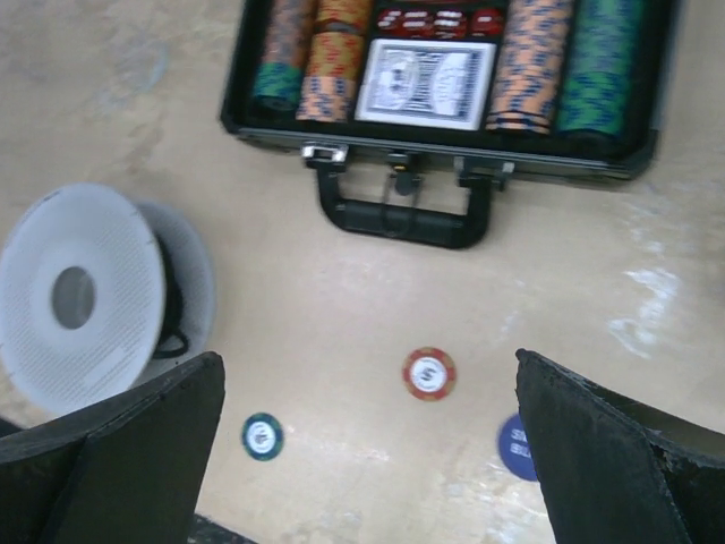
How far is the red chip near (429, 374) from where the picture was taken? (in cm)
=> Its depth is about 37.1 centimeters.
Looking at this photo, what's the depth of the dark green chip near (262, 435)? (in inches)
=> Somewhere near 16.5 inches.
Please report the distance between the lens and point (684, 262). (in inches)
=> 12.5 inches or so.
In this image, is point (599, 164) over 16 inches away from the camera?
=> no
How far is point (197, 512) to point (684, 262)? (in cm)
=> They're about 44.1 centimeters apart.
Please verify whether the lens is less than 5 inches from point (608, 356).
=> no
